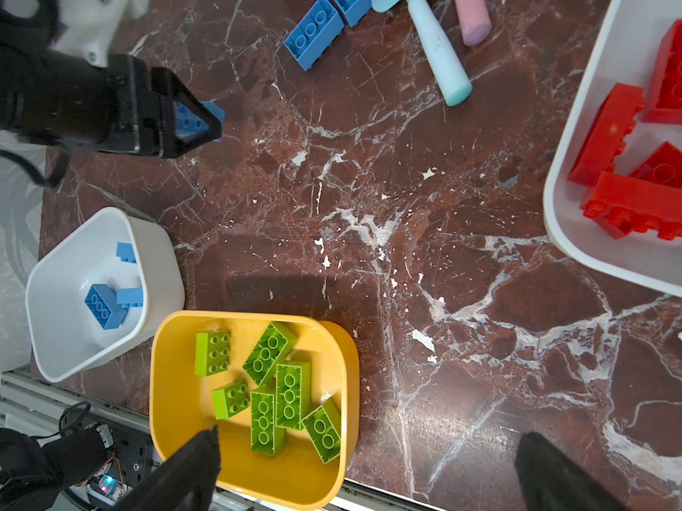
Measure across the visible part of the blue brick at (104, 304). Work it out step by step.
Actual span ≈ 7.4 cm
Edge pixels: (90, 287), (120, 324)
Span in the image = √((120 − 90)² + (324 − 287)²) = 48 px
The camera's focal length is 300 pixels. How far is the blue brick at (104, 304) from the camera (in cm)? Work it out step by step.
Depth = focal length × actual span / span in the image = 300 × 7.4 / 48 = 46.2 cm
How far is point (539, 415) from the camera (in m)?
0.269
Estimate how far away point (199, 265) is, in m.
0.415
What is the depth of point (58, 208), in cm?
53.7
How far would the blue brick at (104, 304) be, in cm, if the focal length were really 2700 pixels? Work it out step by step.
Depth = focal length × actual span / span in the image = 2700 × 7.4 / 48 = 416.2 cm
